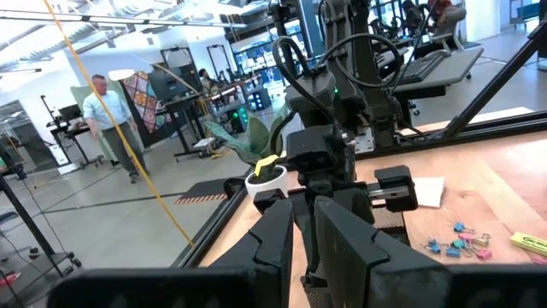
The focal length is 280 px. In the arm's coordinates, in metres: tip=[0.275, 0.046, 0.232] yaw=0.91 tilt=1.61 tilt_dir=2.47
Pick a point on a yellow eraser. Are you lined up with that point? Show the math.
Yellow eraser: at (525, 240)
Spot straight below the gripper: below the picture
Offset right in the picture ≈ 0.249 m
Offset up in the picture ≈ 0.199 m
Picture right, in the arm's axes = (cos(yaw), sin(yaw)) = (cos(0.91), sin(0.91)) = (0.614, 0.790)
Picture up, in the arm's axes = (-sin(yaw), cos(yaw)) = (-0.790, 0.614)
Move = offset right * picture right + offset up * picture up = 0.249 * (0.614, 0.790) + 0.199 * (-0.790, 0.614) = (-0.004, 0.319) m
Goal = tip + move = (0.275, 0.046) + (-0.004, 0.319) = (0.271, 0.365) m
Length of the move = sqrt((-0.004)^2 + 0.319^2) = 0.319 m
Lined up (within 0.02 m)? 0.319 >= 0.02, so no
